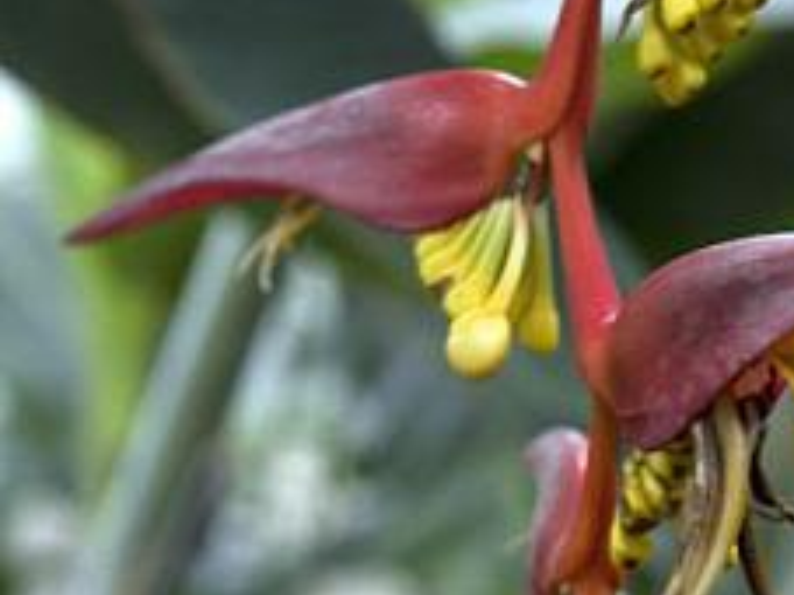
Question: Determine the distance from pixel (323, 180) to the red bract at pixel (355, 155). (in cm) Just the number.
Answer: 1.0

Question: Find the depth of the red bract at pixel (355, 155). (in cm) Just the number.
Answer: 87.8

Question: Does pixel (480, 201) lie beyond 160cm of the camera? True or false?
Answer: False

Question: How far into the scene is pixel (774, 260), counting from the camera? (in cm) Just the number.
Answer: 83.3

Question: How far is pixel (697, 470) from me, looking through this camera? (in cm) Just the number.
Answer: 84.2

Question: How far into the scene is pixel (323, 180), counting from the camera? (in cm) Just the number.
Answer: 87.3

